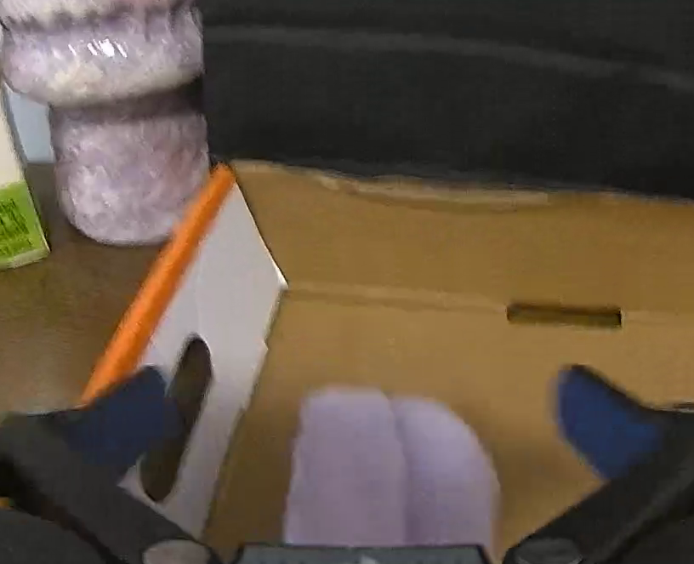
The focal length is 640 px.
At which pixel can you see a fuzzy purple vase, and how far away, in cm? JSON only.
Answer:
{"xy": [95, 14], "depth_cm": 24.7}

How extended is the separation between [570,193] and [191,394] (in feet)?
0.568

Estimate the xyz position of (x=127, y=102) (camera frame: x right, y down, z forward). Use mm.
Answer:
(-110, -87, 294)

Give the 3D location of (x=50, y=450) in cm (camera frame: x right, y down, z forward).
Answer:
(-4.3, 2.5, 8.3)

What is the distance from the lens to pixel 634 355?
27.6cm

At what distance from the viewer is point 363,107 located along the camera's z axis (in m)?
0.271

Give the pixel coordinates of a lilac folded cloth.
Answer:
(388, 470)

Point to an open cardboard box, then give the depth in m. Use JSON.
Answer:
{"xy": [537, 235], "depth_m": 0.271}

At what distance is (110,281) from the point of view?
32.0 cm

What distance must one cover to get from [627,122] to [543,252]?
0.226 feet

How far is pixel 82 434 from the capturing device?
4.03 inches

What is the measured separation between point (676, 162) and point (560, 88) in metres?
0.065

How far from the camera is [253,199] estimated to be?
0.914ft

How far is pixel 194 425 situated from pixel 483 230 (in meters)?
0.147

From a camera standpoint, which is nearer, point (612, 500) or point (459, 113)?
point (612, 500)

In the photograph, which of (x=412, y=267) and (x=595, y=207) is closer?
(x=595, y=207)

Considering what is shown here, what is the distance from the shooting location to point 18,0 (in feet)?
0.796

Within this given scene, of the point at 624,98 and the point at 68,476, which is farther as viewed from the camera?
the point at 624,98

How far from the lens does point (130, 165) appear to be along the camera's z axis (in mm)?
315

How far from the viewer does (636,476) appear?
0.251 ft
